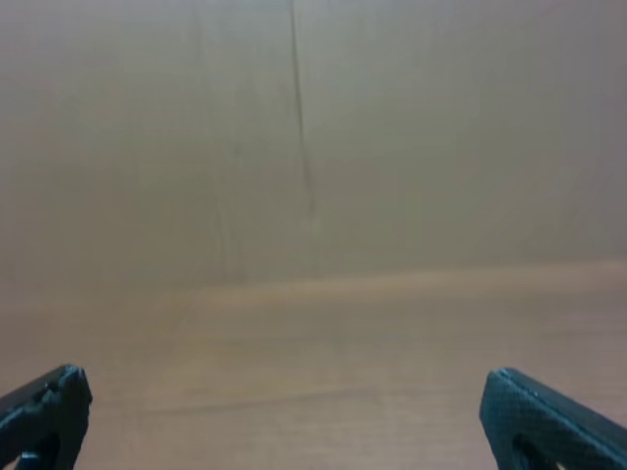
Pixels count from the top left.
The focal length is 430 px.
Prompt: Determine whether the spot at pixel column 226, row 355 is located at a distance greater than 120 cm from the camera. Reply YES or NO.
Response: NO.

